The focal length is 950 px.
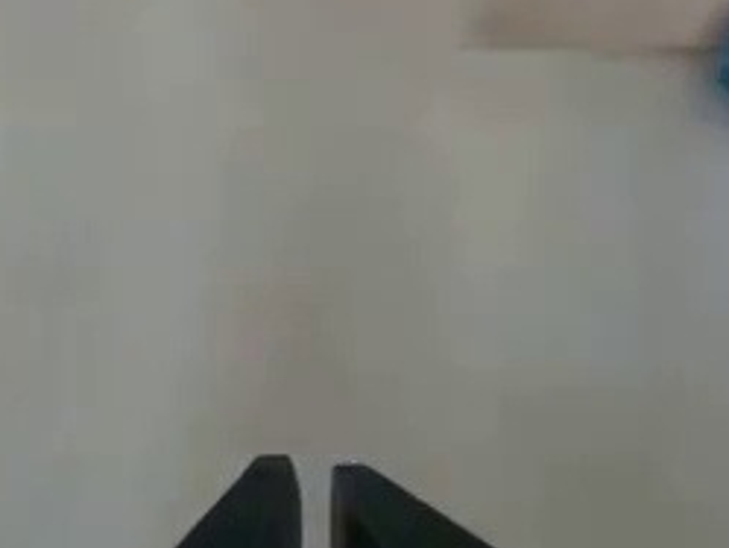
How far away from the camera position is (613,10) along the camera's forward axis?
151 millimetres

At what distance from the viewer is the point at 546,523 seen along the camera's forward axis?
0.454 ft

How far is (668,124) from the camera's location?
14.7 centimetres

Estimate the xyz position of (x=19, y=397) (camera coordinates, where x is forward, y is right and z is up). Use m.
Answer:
(0.150, -0.057, -0.020)

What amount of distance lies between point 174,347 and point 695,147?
0.08 metres

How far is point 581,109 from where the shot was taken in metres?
0.15

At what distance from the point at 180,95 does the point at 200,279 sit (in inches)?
1.23

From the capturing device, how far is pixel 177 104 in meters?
0.16

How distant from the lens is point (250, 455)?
0.473ft

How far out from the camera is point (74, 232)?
0.505 ft

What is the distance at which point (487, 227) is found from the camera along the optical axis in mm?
147

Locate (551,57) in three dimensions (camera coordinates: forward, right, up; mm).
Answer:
(150, 27, 32)

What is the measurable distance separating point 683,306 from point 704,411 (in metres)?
0.01

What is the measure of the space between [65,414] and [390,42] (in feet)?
0.26

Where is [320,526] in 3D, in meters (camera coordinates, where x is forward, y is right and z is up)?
(0.141, -0.007, -0.038)

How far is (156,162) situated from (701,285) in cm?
8.5

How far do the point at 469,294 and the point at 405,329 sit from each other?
1.1 centimetres

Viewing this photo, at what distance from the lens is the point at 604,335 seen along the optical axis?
0.14m
